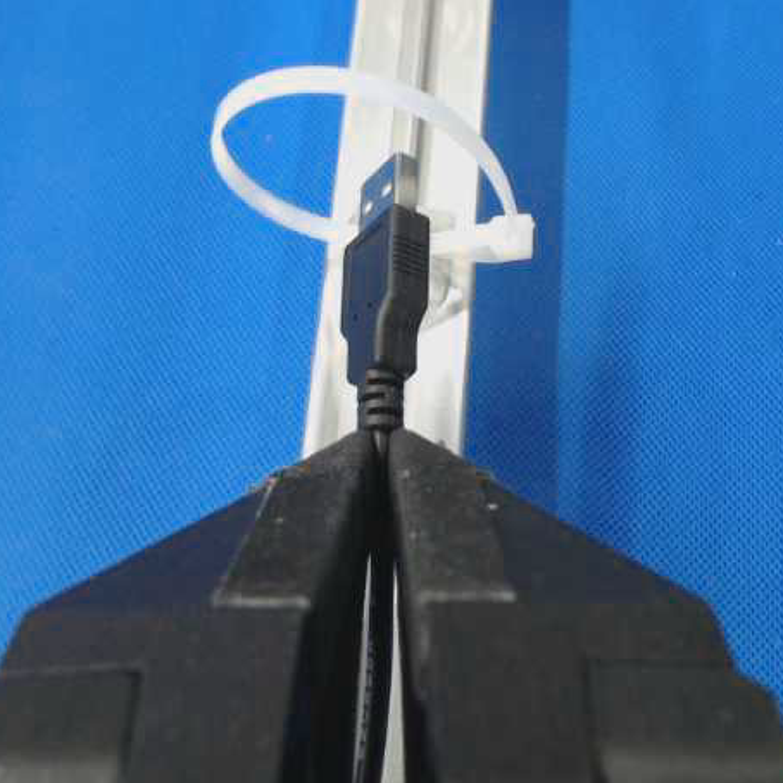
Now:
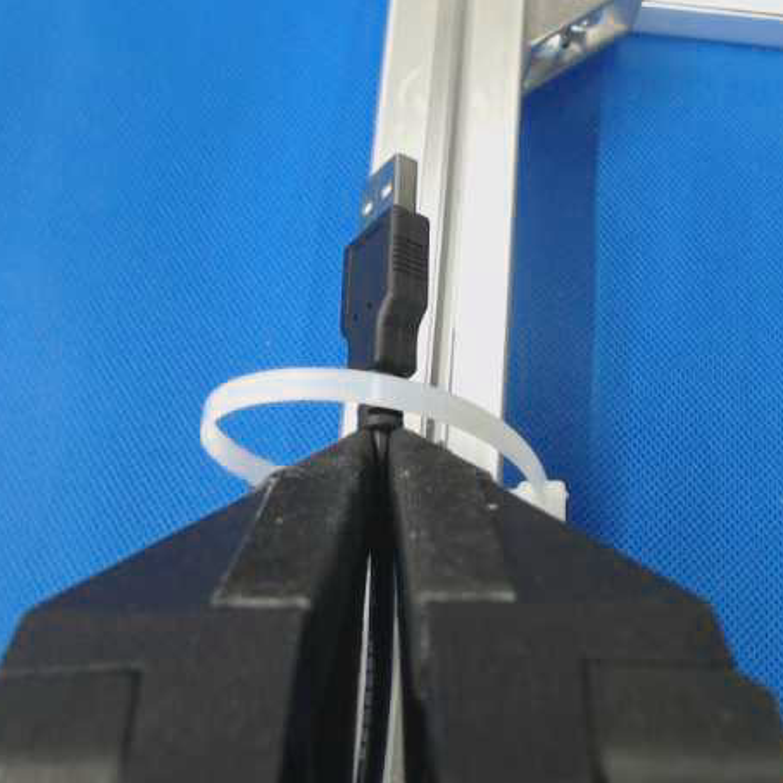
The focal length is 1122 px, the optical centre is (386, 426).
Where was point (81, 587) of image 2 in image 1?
on the gripper
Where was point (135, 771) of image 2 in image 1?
on the gripper
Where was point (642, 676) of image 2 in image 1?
on the gripper
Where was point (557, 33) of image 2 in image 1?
out of view
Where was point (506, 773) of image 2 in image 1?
on the gripper
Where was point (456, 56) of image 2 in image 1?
out of view
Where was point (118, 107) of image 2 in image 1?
out of view
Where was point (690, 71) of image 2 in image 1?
out of view
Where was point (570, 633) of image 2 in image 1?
on the gripper
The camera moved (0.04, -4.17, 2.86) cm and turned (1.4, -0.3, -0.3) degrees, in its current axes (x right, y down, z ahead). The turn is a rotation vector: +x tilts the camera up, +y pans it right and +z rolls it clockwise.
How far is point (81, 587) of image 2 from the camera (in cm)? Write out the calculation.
Same point in image 1: it moves with the camera, so can't triangulate
Estimated depth ≈ 9.7 cm
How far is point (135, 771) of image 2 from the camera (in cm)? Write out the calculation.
Same point in image 1: it moves with the camera, so can't triangulate
Estimated depth ≈ 7.7 cm
